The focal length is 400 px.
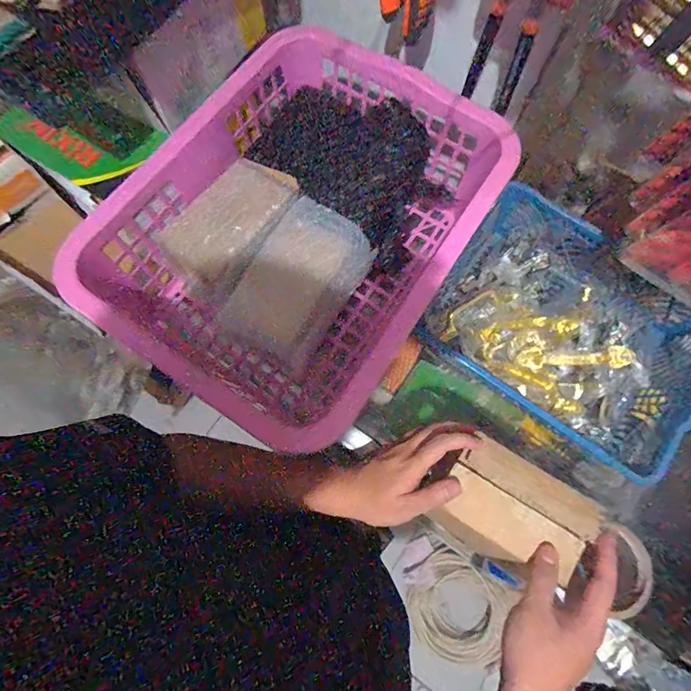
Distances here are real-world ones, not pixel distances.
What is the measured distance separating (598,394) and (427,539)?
1.024 metres

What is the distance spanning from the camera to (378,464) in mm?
386

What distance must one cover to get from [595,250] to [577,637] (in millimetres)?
395

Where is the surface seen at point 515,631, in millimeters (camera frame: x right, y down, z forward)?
(134, 225, 317)

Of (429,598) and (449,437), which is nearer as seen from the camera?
(449,437)

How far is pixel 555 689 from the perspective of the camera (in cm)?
29.8

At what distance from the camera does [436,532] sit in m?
1.307

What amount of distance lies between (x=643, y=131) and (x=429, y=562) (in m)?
1.247

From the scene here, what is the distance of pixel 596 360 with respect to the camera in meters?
0.437

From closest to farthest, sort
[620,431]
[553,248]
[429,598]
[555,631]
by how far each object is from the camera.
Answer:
[555,631] → [620,431] → [553,248] → [429,598]

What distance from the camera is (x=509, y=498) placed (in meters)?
0.362

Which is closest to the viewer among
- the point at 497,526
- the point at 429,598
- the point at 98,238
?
the point at 497,526

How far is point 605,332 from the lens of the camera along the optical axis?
1.547ft

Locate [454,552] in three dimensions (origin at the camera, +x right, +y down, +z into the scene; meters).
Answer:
(0.340, 0.648, 1.260)

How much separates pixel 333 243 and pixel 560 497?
1.082 ft

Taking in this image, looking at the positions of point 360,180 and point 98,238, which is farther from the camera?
point 360,180

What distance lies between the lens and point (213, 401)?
1.613 ft

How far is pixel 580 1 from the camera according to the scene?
0.368 meters

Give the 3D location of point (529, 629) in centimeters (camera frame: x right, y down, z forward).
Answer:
(14.3, 22.1, 31.4)

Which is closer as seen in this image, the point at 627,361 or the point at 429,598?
the point at 627,361

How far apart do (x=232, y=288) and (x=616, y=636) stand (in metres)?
0.531

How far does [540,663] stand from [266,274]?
412 millimetres

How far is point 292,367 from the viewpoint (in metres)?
0.507
